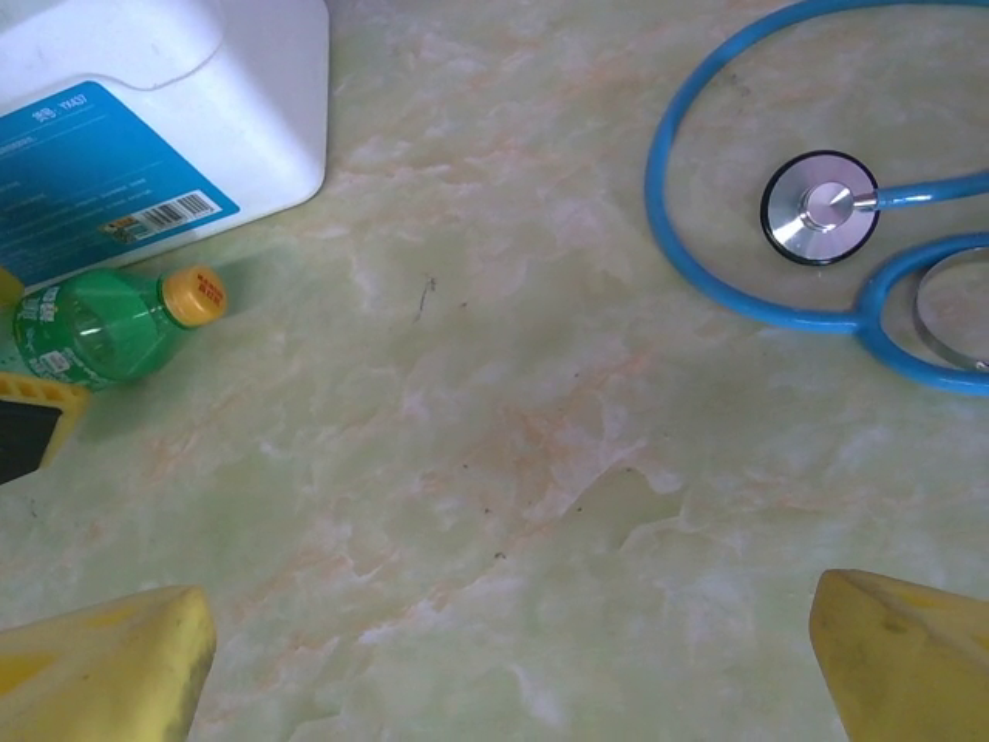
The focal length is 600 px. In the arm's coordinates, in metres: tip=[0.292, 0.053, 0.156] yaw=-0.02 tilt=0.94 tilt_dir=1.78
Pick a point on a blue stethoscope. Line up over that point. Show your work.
Blue stethoscope: at (822, 201)
Spot straight below the gripper: (635, 645)
Offset right in the image ≈ 0.096 m
Offset up in the image ≈ 0.156 m
Image right, in the arm's axes = (cos(yaw), sin(yaw)) = (cos(-0.02), sin(-0.02)) = (1.000, -0.020)
Image up, in the arm's axes = (-sin(yaw), cos(yaw)) = (0.020, 1.000)
Move = offset right × image right + offset up × image up = 0.096 × (1.000, -0.020) + 0.156 × (0.020, 1.000) = (0.099, 0.154) m
New position = tip + move = (0.292, 0.053) + (0.099, 0.154) = (0.391, 0.207) m
Length of the move = √(0.099² + 0.154²) = 0.183 m
Lined up to begin with (within 0.02 m)? 0.183 ≥ 0.02, so no
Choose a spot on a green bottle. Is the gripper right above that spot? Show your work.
Green bottle: at (98, 331)
Spot straight below the gripper: (635, 645)
Offset right in the image ≈ -0.245 m
Offset up in the image ≈ 0.151 m
Image right, in the arm's axes = (cos(yaw), sin(yaw)) = (cos(-0.02), sin(-0.02)) = (1.000, -0.020)
Image up, in the arm's axes = (-sin(yaw), cos(yaw)) = (0.020, 1.000)
Move = offset right × image right + offset up × image up = -0.245 × (1.000, -0.020) + 0.151 × (0.020, 1.000) = (-0.242, 0.156) m
New position = tip + move = (0.292, 0.053) + (-0.242, 0.156) = (0.050, 0.209) m
Length of the move = √((-0.242)² + 0.156²) = 0.288 m
Lined up (within 0.02 m)? 0.288 ≥ 0.02, so no
